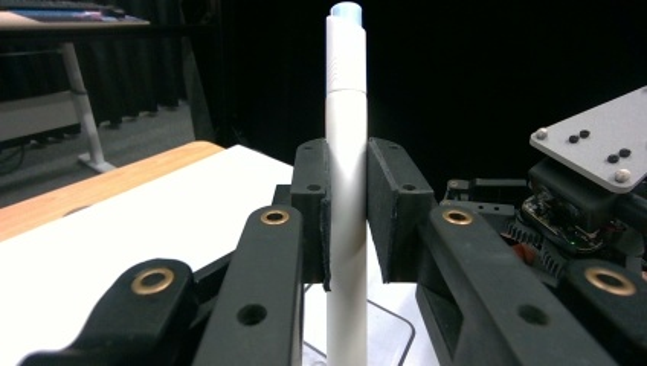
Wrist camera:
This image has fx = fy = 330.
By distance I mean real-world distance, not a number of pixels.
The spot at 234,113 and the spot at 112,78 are four feet apart.
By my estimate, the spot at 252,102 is four feet from the camera.
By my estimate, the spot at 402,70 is three feet from the camera.
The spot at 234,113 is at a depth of five feet.
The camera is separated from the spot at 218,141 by five feet.
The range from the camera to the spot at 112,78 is seven feet.
